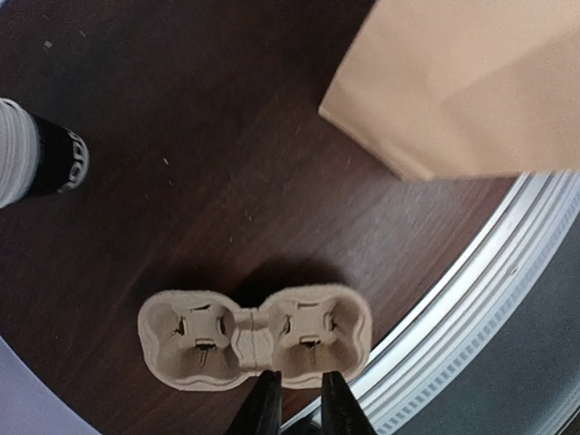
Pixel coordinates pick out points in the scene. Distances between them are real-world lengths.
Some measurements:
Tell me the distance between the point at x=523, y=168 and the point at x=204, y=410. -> 383 mm
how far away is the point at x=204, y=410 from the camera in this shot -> 305 mm
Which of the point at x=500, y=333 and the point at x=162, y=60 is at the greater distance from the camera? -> the point at x=500, y=333
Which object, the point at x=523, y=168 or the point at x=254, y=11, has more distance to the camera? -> the point at x=254, y=11
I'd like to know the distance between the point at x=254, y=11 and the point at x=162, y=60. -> 106 mm
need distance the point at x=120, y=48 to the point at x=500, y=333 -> 567 mm
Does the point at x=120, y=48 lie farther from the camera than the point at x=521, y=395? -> no
